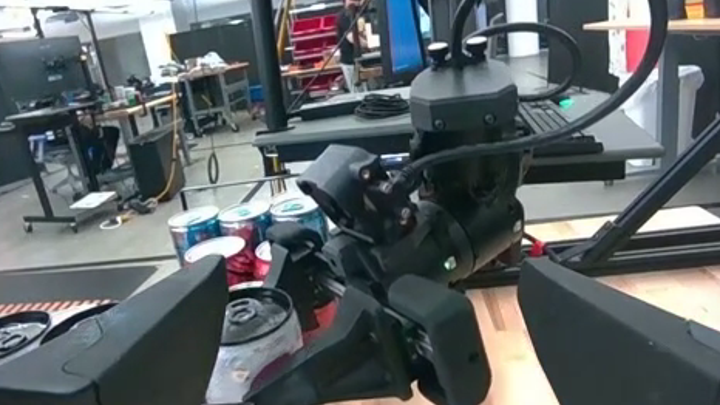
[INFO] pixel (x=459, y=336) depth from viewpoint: 0.220 meters
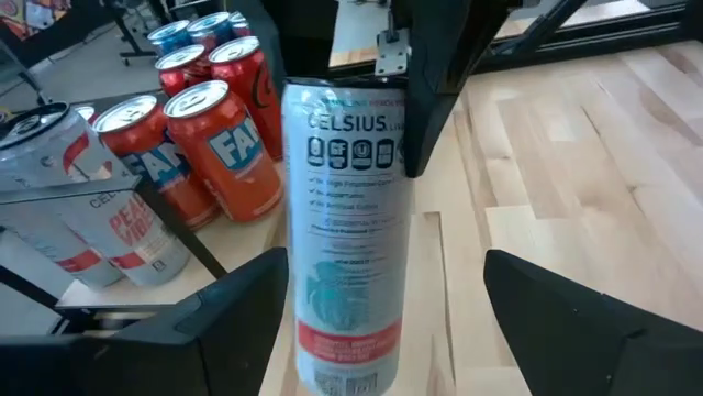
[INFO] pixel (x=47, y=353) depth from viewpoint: 0.035 meters
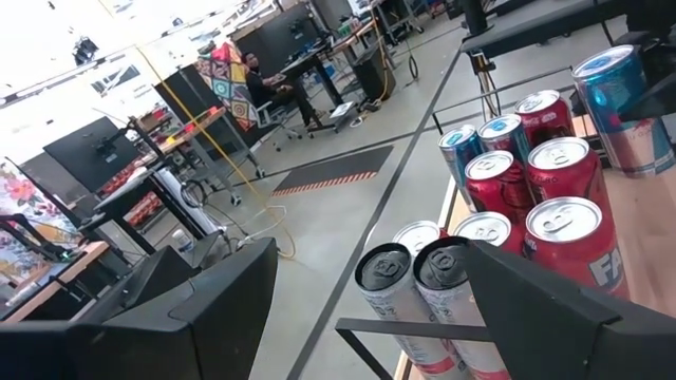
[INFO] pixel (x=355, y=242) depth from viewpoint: 2.281 meters
